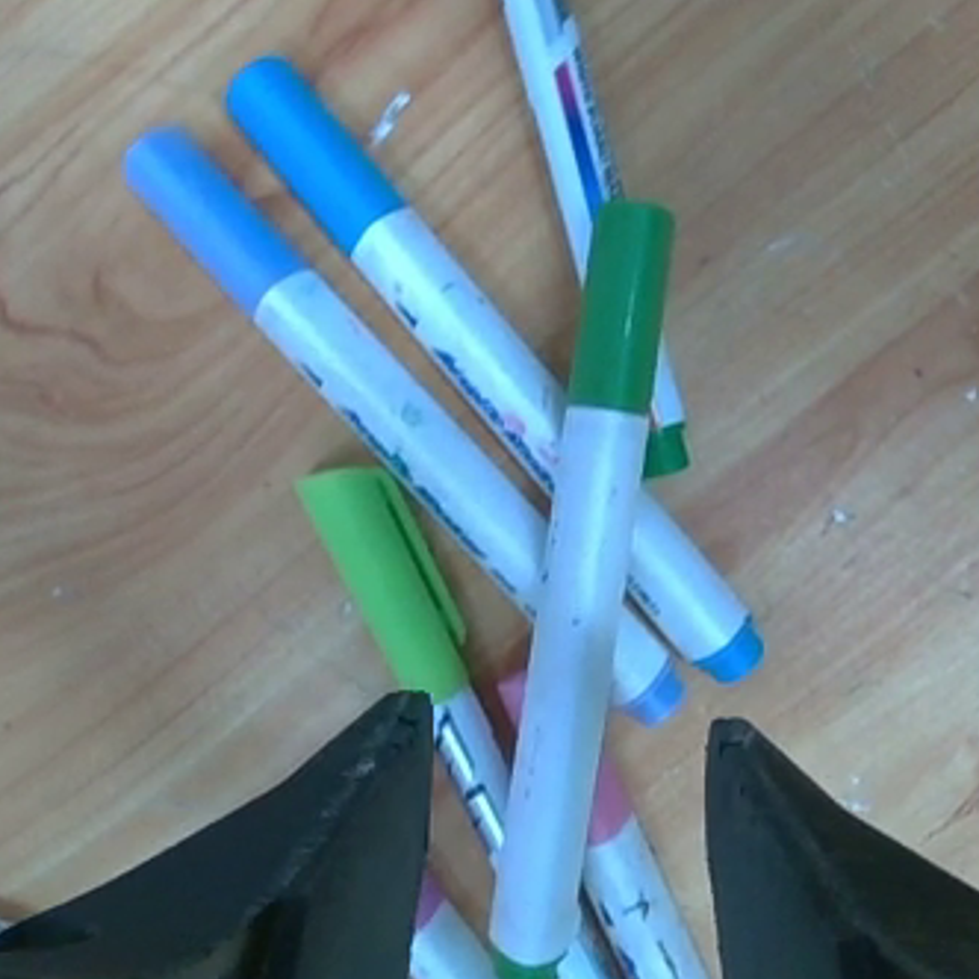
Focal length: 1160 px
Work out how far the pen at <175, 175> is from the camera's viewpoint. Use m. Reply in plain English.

Measured from the camera, the pen at <175, 175> is 0.177 m away.

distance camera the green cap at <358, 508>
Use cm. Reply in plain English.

The green cap at <358, 508> sits 18.4 cm from the camera.

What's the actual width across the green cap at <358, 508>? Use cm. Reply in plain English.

The real-world width of the green cap at <358, 508> is close to 1.4 cm.

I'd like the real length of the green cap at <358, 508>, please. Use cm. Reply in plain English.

The length of the green cap at <358, 508> is about 4.0 cm.

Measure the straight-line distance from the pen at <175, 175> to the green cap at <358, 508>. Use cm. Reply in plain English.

Going straight from the pen at <175, 175> to the green cap at <358, 508> covers 5.8 cm.

